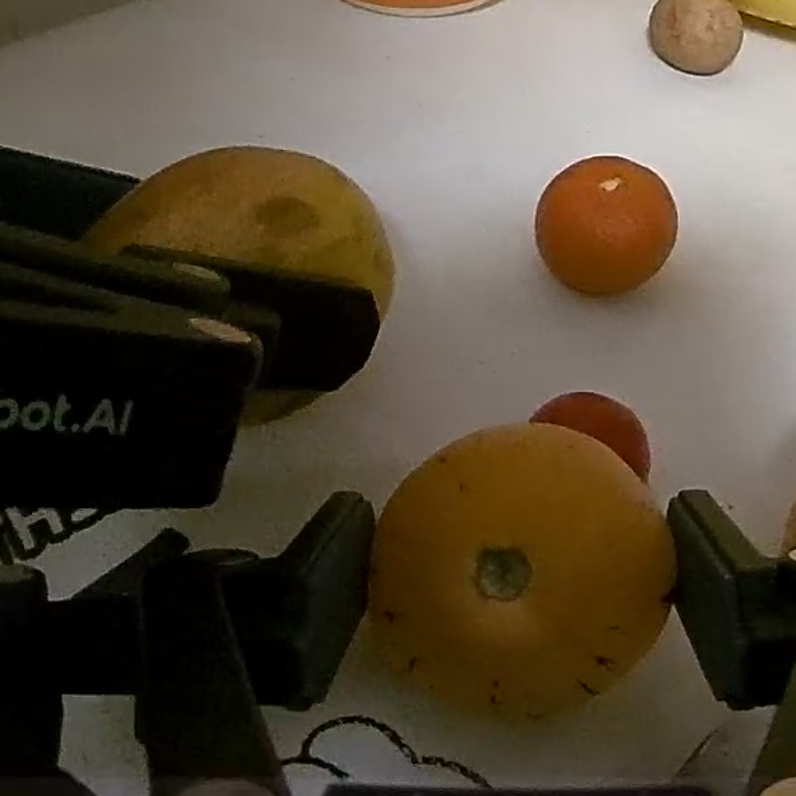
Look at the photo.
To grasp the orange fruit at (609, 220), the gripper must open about 3.2cm.
